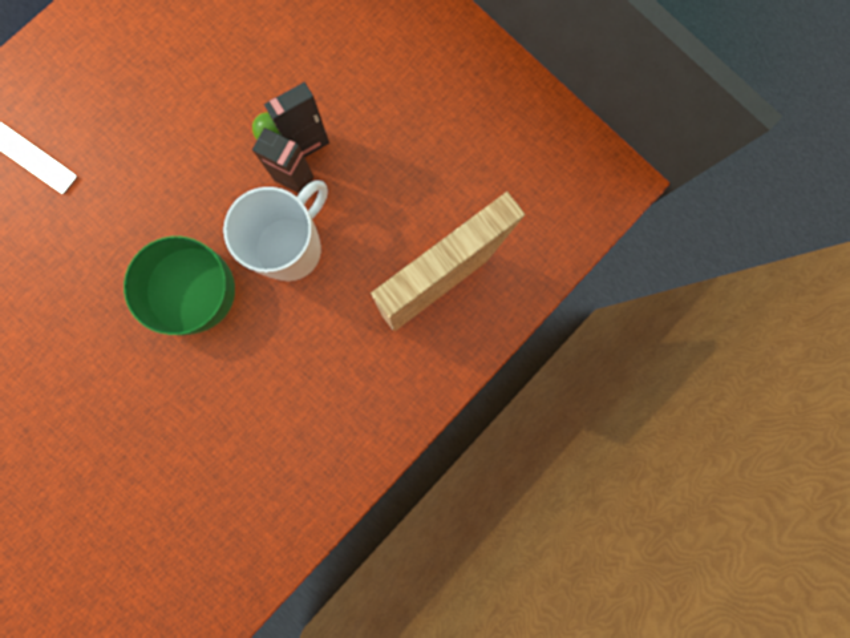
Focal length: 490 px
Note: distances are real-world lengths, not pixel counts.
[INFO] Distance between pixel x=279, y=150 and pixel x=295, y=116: 1.6 in
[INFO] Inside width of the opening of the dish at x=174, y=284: 4.3 in
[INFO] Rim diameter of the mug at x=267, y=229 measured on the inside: 3.4 in
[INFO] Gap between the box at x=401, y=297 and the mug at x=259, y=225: 3.8 in
